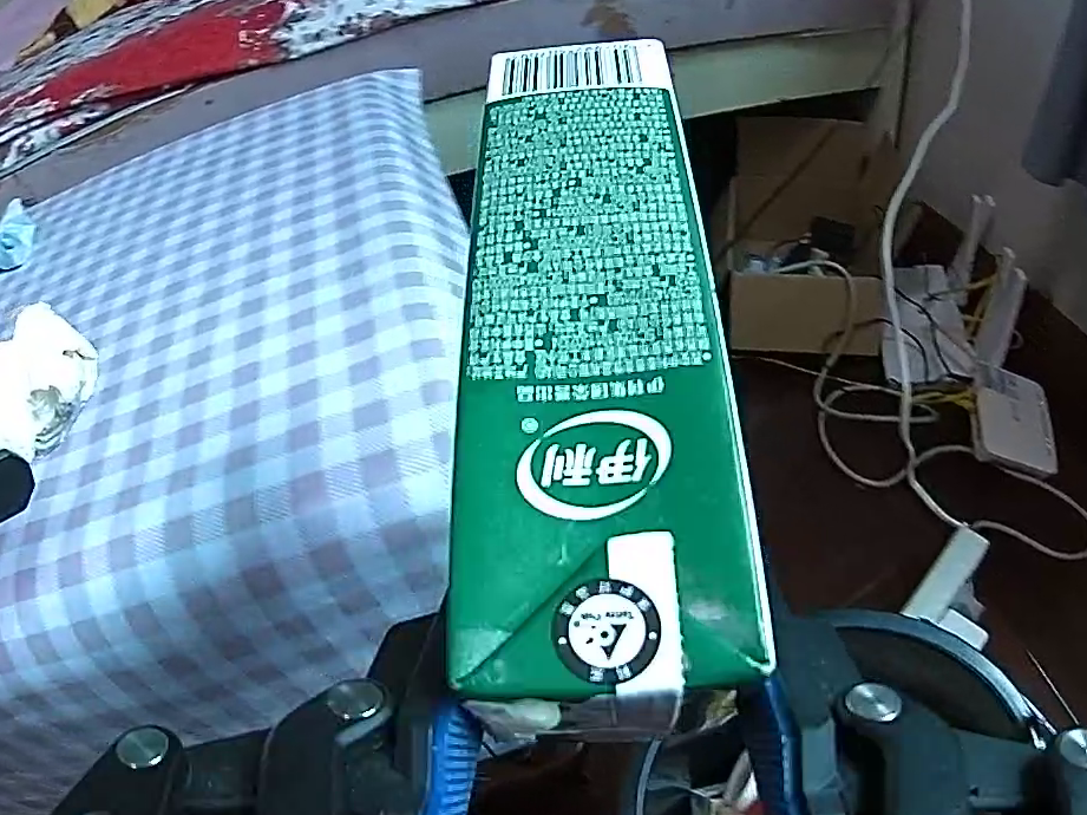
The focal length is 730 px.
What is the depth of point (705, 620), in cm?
8.0
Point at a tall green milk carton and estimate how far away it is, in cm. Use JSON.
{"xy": [601, 378], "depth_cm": 9.6}
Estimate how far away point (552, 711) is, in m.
0.082
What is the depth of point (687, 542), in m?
0.084
